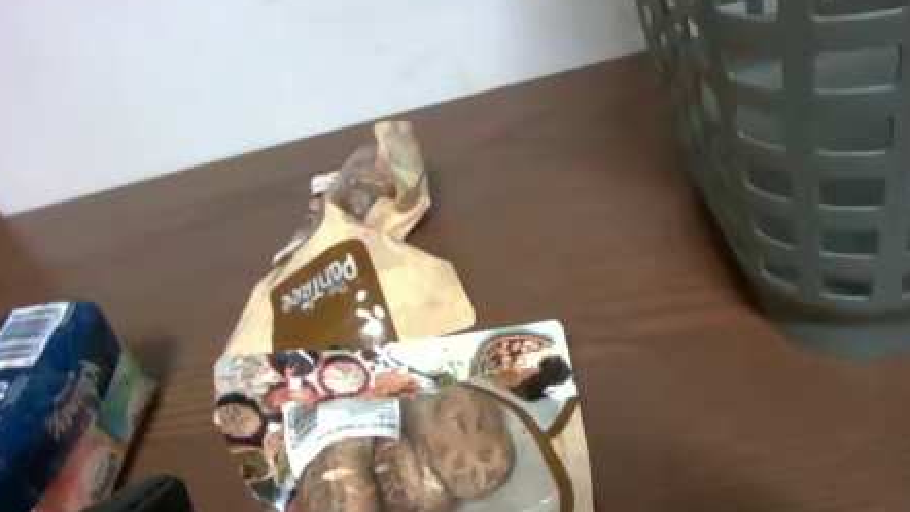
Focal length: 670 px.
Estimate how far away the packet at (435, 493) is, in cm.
26.6
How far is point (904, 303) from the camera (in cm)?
25.1
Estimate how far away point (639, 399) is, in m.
0.304
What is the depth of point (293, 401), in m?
0.283
